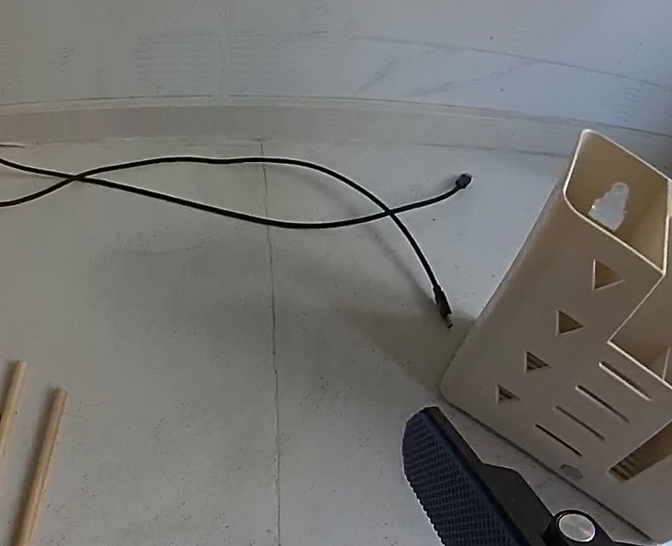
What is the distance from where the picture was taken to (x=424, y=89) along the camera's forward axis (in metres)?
0.466

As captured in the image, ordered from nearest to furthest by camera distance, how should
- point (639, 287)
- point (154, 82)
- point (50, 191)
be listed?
point (639, 287) → point (50, 191) → point (154, 82)

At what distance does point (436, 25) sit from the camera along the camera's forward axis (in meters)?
0.416

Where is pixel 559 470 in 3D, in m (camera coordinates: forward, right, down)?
(0.311, 0.148, 0.120)

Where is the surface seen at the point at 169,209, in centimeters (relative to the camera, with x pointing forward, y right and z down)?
(40.5, -12.6, -4.9)

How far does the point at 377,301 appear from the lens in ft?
1.248

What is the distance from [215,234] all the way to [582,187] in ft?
0.837

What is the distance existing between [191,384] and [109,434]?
0.058 m

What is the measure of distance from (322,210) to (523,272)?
0.208 meters

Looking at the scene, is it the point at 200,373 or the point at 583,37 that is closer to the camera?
the point at 200,373

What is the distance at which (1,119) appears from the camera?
0.403 m

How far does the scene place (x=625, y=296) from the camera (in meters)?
0.219

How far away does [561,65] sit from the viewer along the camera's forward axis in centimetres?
45.8

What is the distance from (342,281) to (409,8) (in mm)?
221

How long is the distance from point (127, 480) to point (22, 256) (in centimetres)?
19.1

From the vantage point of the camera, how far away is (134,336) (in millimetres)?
331

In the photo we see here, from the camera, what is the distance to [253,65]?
42.4 centimetres

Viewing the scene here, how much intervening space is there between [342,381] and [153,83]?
0.284m

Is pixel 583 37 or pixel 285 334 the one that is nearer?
pixel 285 334

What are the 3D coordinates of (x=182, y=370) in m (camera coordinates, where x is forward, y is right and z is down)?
(0.323, -0.092, 0.060)

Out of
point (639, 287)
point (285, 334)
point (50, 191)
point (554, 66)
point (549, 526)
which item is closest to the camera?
point (549, 526)

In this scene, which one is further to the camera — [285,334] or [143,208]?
[143,208]

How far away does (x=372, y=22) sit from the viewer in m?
0.407
